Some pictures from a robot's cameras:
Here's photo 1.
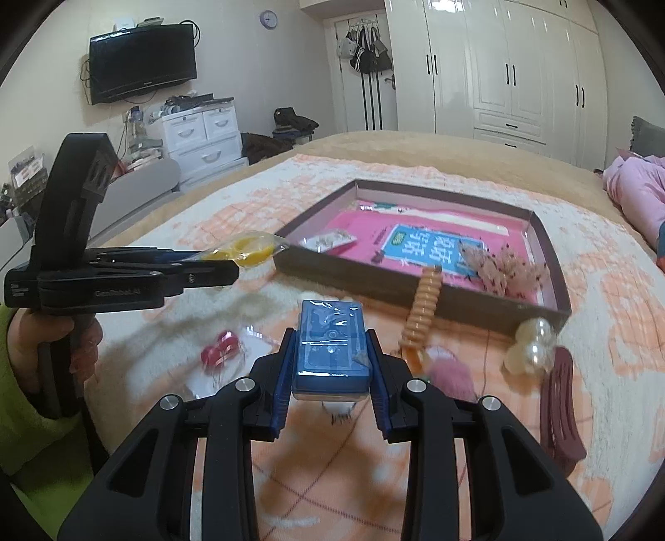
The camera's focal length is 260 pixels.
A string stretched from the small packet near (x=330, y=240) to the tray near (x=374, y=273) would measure 9.9 cm.
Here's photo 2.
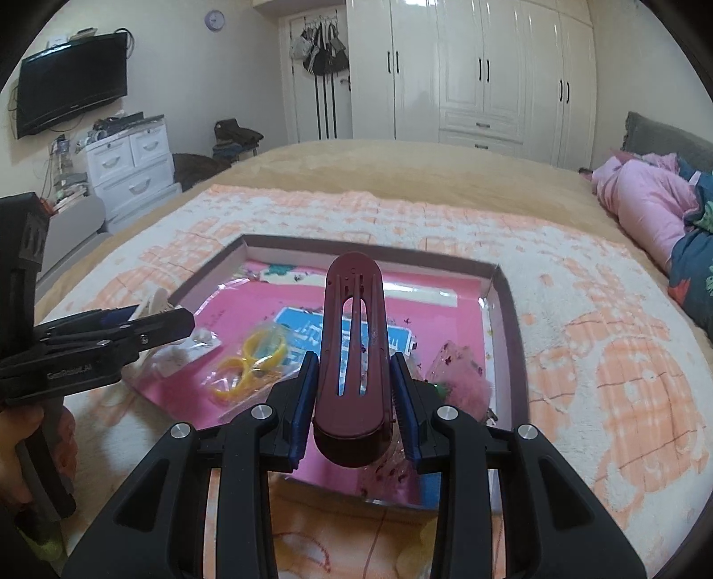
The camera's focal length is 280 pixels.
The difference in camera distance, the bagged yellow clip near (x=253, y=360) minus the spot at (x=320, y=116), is -247.3 cm.
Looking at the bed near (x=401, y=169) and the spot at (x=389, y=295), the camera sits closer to the spot at (x=389, y=295).
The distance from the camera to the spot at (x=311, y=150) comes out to 109.8 cm.
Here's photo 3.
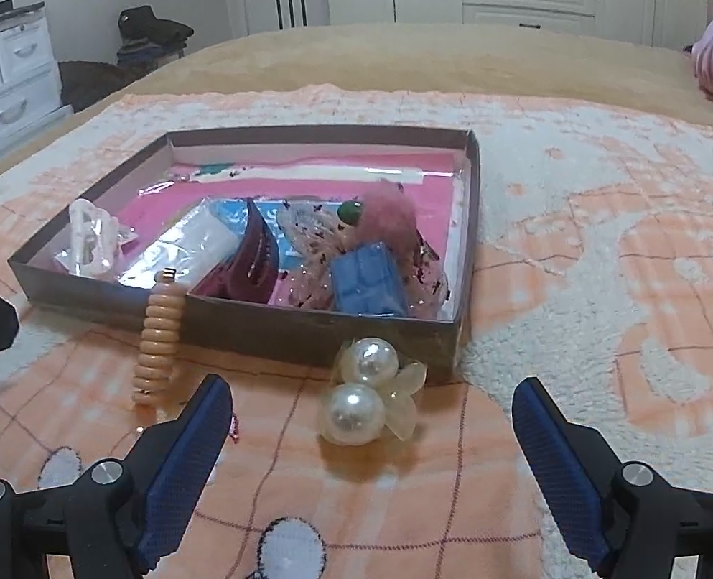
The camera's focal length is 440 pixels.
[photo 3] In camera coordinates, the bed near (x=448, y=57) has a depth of 79.8 cm.
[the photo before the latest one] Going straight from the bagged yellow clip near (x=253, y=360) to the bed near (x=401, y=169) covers 70.6 cm.
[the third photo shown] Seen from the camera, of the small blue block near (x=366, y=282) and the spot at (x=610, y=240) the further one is the spot at (x=610, y=240).
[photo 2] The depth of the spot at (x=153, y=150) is 104.7 cm.
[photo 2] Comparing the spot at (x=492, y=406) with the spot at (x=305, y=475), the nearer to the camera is the spot at (x=305, y=475).
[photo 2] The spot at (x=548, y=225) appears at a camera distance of 42.3 cm.
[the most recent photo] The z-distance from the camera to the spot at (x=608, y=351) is 19.1 cm.
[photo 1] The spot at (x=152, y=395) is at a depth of 15.3 cm.
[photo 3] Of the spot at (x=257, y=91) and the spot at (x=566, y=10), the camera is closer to the spot at (x=257, y=91).
